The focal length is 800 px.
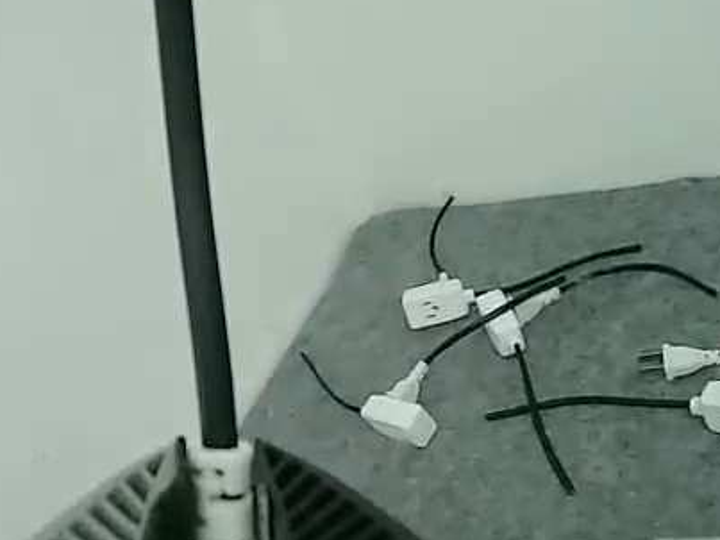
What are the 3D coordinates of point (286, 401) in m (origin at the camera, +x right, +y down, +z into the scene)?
(-0.059, 0.105, 0.640)

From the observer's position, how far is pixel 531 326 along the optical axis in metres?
0.577

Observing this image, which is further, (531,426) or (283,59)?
(283,59)

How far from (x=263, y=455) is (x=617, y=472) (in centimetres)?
38.5

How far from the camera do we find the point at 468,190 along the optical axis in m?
0.732

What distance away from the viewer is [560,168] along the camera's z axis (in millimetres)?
684

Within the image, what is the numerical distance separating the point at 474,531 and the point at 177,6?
417 mm

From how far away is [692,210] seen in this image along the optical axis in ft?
1.946

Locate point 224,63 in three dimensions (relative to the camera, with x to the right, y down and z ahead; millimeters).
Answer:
(-110, -167, 658)

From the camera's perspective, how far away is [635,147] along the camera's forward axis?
650 mm

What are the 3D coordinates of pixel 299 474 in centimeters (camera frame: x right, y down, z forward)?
(-0.9, 3.0, 11.6)

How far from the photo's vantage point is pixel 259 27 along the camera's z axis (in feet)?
2.241

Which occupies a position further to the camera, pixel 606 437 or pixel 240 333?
pixel 240 333

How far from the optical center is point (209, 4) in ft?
2.110

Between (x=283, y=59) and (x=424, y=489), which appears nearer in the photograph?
(x=424, y=489)

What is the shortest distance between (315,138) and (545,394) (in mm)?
336

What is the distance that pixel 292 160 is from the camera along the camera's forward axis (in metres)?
0.730

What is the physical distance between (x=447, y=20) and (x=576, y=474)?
353 mm

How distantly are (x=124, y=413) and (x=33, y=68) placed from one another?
24.3cm

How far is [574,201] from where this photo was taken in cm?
65.6

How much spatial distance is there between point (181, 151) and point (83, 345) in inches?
18.02
